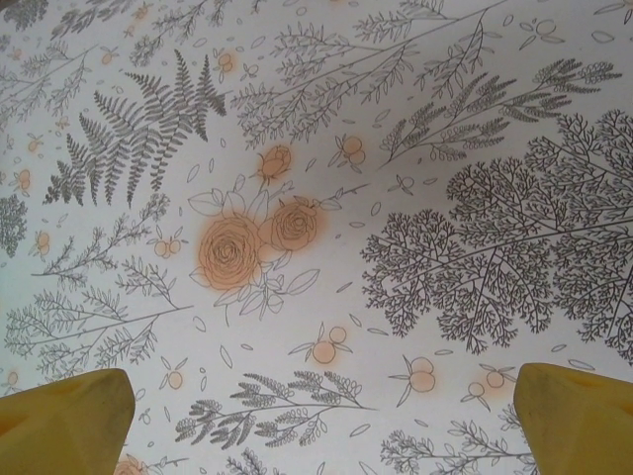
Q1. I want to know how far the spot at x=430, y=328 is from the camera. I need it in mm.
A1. 176 mm

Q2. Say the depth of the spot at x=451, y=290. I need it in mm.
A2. 176 mm

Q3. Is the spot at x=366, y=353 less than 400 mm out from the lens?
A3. yes

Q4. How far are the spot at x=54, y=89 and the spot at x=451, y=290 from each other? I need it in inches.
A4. 12.8 in

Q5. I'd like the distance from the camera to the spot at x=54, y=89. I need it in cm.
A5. 29.9 cm

